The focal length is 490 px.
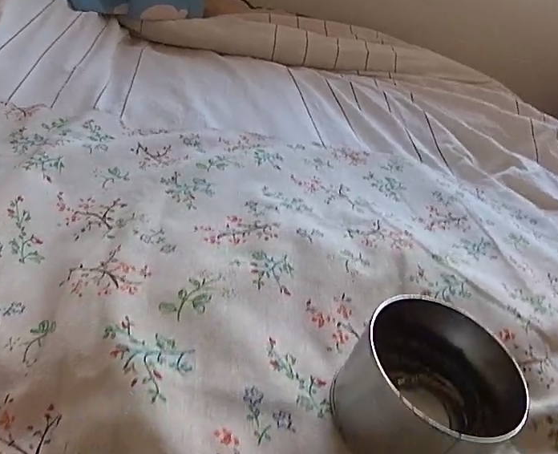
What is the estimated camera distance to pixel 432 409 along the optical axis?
260 millimetres

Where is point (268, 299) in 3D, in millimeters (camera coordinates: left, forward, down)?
(6, 293, 43)

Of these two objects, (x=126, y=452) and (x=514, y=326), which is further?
(x=514, y=326)

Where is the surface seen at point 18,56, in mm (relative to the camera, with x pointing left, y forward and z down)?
(326, 553, -239)

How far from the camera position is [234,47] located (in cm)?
82.9

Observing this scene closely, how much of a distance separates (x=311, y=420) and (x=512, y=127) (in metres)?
0.725

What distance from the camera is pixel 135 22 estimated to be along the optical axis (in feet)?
2.662

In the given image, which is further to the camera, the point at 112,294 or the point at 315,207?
the point at 315,207

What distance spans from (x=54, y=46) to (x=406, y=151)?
0.506 metres

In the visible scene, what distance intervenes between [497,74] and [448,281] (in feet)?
3.079

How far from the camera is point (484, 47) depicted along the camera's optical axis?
105.3 cm

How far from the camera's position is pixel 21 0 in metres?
0.607

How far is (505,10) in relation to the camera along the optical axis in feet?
3.323

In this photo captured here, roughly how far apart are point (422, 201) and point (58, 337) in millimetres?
378

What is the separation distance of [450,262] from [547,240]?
8.00 inches

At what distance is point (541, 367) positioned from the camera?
287 millimetres

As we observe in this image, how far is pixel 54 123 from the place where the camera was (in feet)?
1.620

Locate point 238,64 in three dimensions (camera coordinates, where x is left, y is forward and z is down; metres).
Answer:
(0.063, 0.784, -0.270)

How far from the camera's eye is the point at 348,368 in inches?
9.63

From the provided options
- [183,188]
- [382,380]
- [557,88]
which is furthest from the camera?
[557,88]

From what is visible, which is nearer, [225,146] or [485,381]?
[485,381]

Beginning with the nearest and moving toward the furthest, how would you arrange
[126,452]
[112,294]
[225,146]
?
[126,452], [112,294], [225,146]

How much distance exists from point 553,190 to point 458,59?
544mm
